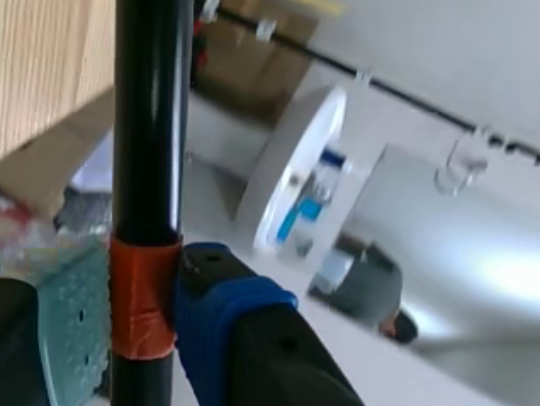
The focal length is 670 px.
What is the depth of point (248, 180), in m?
2.118
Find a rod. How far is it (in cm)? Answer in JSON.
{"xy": [153, 62], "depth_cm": 10.2}
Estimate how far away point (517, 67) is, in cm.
189.1
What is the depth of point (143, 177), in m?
0.110
